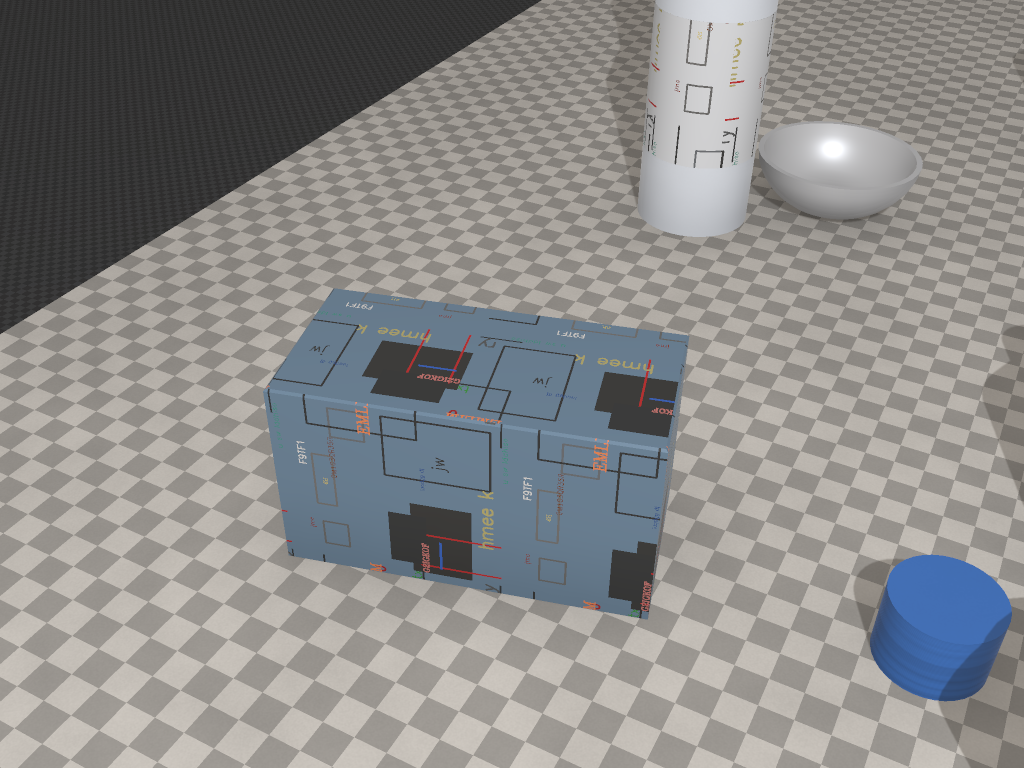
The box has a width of 0.132 m.
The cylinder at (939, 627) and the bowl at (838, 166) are 0.368 m apart.
